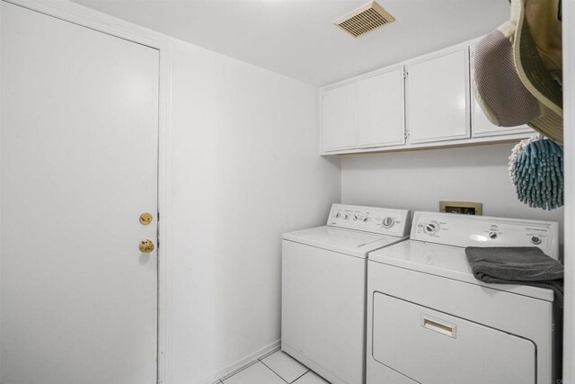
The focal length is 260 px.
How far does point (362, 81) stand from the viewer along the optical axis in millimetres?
2037

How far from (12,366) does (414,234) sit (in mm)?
2239

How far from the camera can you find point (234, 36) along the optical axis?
154cm

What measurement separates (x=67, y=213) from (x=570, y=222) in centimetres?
173

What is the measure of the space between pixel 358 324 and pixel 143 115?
1.71 metres

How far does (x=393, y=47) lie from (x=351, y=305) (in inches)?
63.5

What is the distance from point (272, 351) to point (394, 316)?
111 cm

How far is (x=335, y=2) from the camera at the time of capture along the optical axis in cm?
124

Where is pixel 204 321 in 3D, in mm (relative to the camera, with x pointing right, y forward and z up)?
(-539, 1705, -839)

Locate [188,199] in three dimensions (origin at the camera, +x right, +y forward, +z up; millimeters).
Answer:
(-617, 1636, -45)

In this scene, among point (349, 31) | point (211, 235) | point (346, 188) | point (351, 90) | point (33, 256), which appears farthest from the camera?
point (346, 188)

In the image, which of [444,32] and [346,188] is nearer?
[444,32]

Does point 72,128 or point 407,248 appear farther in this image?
point 407,248

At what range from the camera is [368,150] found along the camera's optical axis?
2.03 metres

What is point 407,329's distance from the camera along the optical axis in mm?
1342

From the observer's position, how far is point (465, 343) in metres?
1.16

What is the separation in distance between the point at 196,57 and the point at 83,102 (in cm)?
70

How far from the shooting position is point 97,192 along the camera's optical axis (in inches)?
53.0

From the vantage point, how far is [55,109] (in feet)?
4.05

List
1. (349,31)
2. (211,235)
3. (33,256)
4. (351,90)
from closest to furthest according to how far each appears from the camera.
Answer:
(33,256), (349,31), (211,235), (351,90)

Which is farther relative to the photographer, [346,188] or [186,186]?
[346,188]

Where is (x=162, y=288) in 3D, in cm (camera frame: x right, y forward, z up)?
(-73, 154, -56)

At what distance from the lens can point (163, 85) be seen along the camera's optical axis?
153cm
